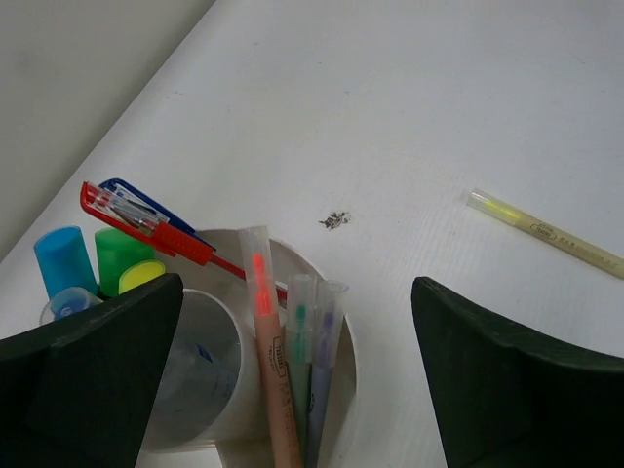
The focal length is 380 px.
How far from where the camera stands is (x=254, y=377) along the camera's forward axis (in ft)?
0.49

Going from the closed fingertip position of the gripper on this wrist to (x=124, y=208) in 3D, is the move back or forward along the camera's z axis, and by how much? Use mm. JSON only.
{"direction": "forward", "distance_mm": 24}

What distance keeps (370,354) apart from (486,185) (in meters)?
0.16

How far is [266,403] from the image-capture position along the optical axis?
0.16 meters

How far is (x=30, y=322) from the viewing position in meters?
0.30

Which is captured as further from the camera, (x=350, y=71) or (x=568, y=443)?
(x=350, y=71)

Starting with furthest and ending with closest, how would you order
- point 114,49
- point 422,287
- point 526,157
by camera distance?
point 114,49 → point 526,157 → point 422,287

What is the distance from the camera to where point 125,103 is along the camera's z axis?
1.315 ft

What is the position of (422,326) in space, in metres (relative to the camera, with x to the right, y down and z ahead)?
(0.041, 0.030, 0.135)

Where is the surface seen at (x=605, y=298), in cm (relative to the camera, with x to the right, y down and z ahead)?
(19.3, 3.8, 24.4)

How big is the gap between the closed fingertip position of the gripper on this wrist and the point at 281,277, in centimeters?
4.2

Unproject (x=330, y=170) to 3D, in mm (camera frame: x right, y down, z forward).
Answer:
(19, -59, 323)

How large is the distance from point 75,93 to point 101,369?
0.35m

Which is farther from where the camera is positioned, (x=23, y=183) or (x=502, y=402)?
(x=23, y=183)

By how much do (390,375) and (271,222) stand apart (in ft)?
0.48

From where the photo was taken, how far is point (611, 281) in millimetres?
249

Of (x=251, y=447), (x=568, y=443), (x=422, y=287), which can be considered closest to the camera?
(x=568, y=443)

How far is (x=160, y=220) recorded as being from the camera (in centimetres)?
18.2

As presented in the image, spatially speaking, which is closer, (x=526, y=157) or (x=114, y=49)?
(x=526, y=157)

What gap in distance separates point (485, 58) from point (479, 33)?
0.04m

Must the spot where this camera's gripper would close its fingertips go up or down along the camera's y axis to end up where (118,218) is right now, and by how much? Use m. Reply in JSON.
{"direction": "up", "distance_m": 0.026}

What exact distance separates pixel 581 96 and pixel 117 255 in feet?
1.22

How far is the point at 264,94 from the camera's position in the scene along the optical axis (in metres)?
0.38

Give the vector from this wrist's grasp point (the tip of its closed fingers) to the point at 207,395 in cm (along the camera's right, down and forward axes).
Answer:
(-3.5, 4.5, 0.1)

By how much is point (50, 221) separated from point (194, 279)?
240 mm

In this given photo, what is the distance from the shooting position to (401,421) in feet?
0.76

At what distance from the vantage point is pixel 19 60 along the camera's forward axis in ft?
0.98
